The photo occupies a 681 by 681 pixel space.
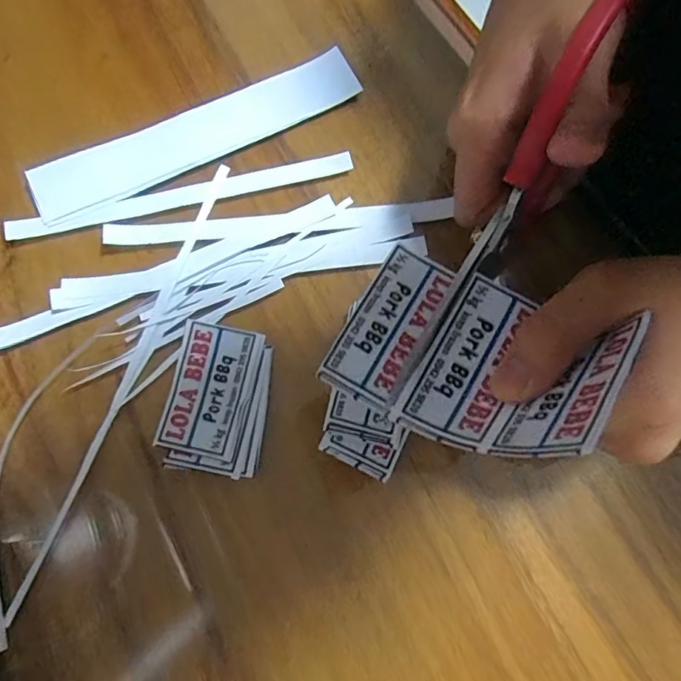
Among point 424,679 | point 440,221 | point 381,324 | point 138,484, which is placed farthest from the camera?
point 440,221

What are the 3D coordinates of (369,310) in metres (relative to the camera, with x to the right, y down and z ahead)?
(0.013, -0.014, 0.223)

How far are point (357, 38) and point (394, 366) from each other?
0.259 m

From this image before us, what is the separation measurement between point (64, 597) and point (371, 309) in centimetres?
21.8

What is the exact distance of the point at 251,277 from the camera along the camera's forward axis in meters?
0.294

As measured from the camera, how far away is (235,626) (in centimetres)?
25.1

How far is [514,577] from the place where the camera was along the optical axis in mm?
258

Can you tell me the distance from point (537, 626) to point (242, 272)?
24.9 cm

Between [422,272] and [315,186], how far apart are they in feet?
0.391

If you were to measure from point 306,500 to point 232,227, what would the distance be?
0.167 m

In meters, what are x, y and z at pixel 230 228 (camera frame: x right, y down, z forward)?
(-0.067, -0.069, 0.302)

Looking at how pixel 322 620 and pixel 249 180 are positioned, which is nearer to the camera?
pixel 322 620

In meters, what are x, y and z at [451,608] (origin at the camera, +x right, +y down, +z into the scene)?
(0.057, 0.137, 0.253)

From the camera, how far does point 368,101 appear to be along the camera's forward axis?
1.082 ft

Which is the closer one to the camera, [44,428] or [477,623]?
[477,623]

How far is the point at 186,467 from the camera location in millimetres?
262

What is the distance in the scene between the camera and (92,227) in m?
0.306

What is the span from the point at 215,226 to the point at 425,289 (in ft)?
0.477

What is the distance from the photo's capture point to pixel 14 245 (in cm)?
30.3

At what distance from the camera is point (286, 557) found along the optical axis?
0.853ft

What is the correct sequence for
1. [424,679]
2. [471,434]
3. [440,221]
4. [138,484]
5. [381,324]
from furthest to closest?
[440,221] → [138,484] → [424,679] → [381,324] → [471,434]

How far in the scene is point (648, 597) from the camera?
254mm

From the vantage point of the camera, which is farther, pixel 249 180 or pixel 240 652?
pixel 249 180
